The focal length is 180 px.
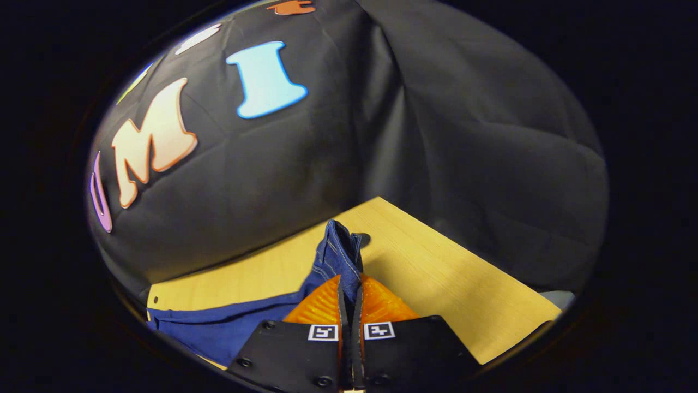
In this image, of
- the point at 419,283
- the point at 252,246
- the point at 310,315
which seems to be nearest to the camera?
the point at 310,315

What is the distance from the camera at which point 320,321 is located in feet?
0.227

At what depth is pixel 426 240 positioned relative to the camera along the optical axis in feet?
0.988

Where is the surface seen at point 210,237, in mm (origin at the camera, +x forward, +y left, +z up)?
(345, 373, -112)

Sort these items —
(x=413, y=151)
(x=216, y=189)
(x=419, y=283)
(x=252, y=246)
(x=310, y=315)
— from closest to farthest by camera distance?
(x=310, y=315) → (x=419, y=283) → (x=216, y=189) → (x=252, y=246) → (x=413, y=151)

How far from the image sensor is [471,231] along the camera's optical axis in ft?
1.900

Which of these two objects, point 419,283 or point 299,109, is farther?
point 299,109

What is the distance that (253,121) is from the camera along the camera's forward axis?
0.290 m

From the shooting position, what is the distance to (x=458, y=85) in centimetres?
32.0

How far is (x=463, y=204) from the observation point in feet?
1.845

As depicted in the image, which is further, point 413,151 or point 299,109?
point 413,151

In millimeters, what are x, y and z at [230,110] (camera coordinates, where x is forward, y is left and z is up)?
(249, 247, 212)

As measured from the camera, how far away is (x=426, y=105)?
1.460 ft

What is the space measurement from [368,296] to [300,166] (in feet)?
1.185

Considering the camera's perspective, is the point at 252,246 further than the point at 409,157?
No

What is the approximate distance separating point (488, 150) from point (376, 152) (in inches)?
14.18

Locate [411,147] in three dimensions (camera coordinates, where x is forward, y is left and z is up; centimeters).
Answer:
(55.1, -21.3, 21.1)

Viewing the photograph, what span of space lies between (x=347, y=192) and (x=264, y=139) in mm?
282

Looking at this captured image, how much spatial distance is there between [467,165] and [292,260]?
602 millimetres

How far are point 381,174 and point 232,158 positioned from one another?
42.4 centimetres

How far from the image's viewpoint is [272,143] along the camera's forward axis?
0.328m

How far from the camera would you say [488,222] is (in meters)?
0.495

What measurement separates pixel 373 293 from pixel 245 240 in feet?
1.378
